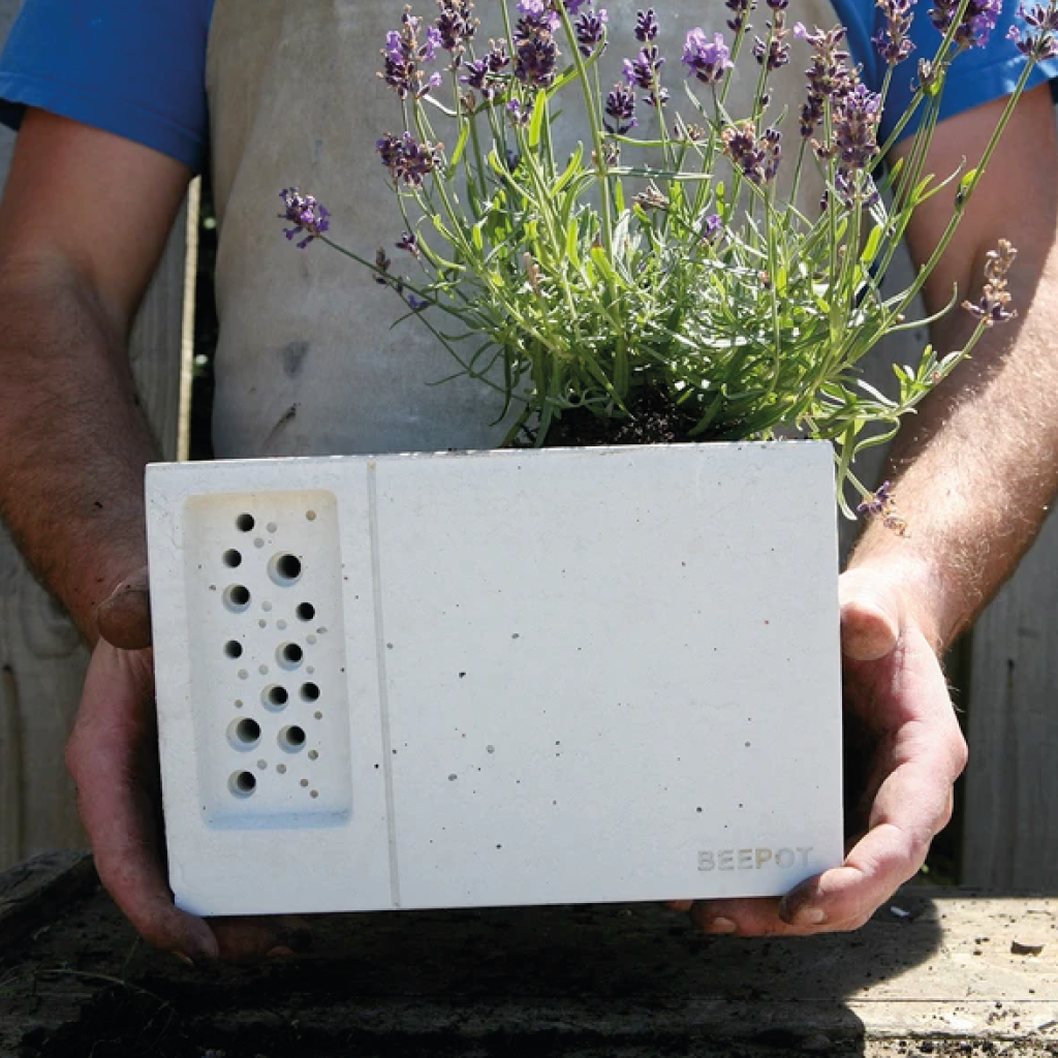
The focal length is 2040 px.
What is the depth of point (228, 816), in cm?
84.4
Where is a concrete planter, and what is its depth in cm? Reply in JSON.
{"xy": [496, 675], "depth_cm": 82.3}
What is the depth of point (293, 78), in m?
1.159
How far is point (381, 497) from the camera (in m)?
0.817
